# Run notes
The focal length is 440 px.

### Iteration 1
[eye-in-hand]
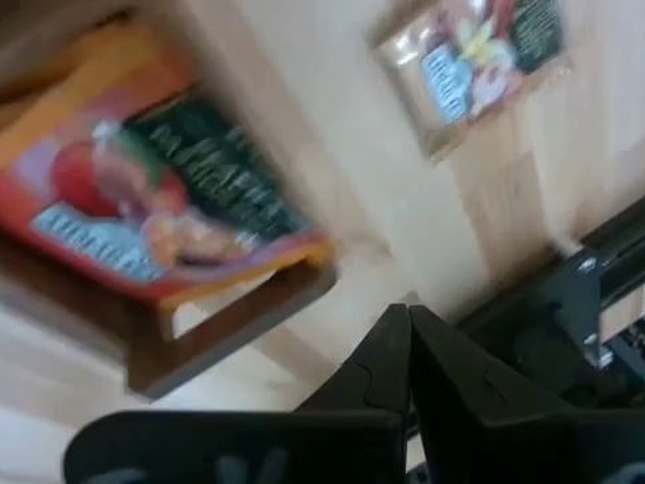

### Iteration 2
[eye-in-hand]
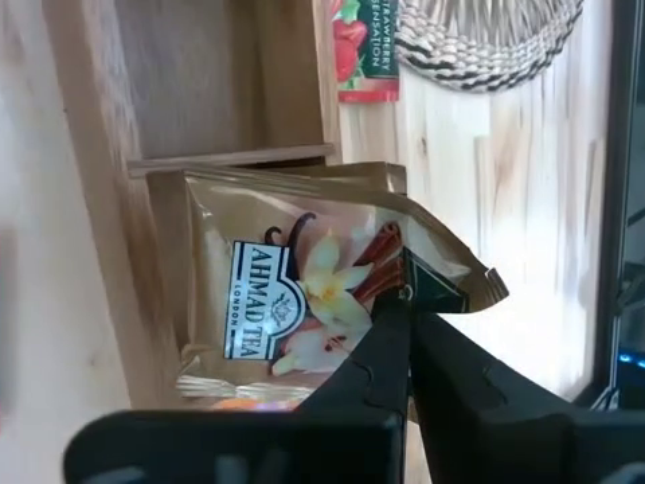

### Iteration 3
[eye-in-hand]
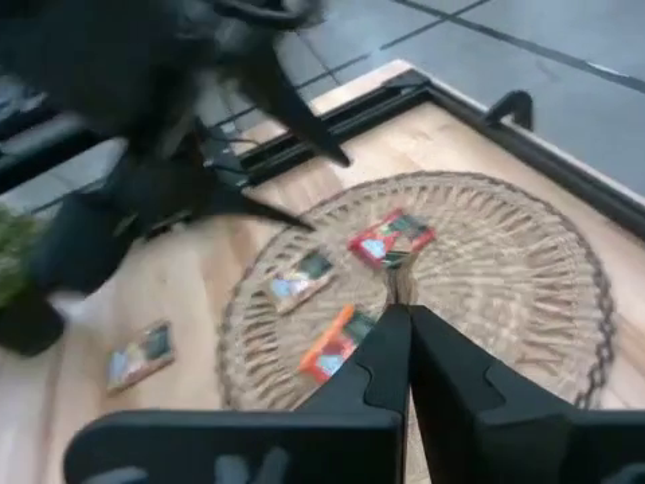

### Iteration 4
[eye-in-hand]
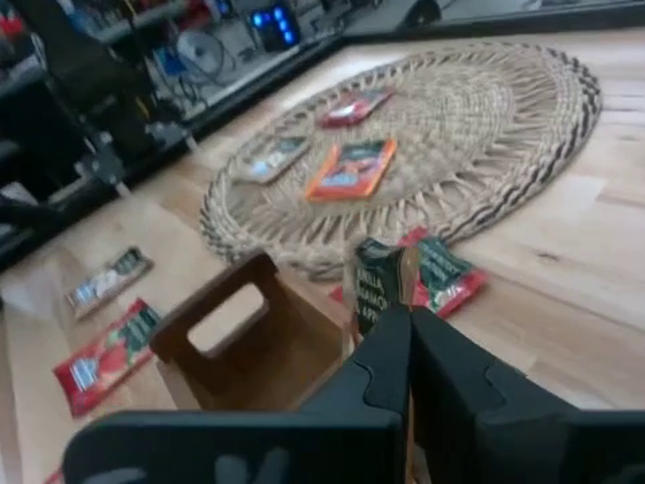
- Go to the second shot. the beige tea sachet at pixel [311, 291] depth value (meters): 0.111
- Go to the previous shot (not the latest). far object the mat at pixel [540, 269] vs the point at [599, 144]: point at [599, 144]
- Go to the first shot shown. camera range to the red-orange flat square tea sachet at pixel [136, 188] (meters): 0.100
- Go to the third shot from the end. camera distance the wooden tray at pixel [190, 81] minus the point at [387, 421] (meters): 0.135
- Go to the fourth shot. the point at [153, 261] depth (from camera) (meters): 0.404
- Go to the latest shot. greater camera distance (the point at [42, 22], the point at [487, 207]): point at [42, 22]
